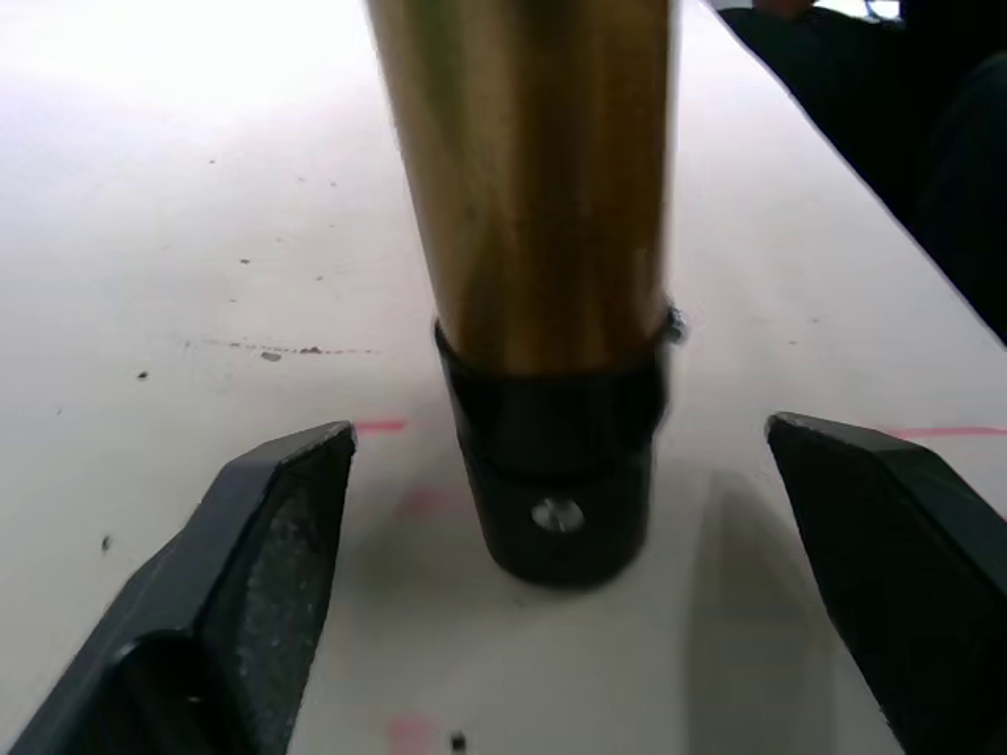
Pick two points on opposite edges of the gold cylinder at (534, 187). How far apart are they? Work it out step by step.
Actual size ~ 2.6 cm
Edges: (411, 187), (661, 187)
Apparent size = 661 - 411 = 250 px
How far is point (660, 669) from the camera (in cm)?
8.7
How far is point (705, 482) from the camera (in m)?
0.11
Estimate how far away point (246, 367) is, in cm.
13.0
